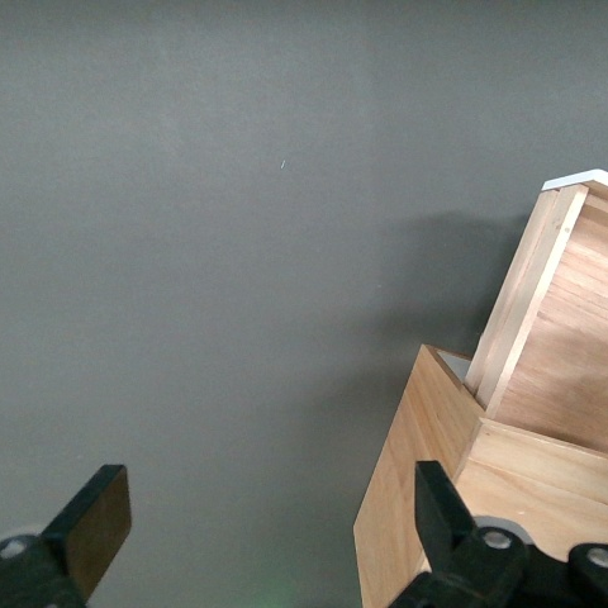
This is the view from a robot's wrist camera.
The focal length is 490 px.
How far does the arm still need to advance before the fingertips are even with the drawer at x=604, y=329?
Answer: 11.3 inches more.
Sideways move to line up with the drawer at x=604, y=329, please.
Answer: About 11.2 inches to the right.
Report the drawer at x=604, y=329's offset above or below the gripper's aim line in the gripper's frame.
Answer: About 0.7 inches up.
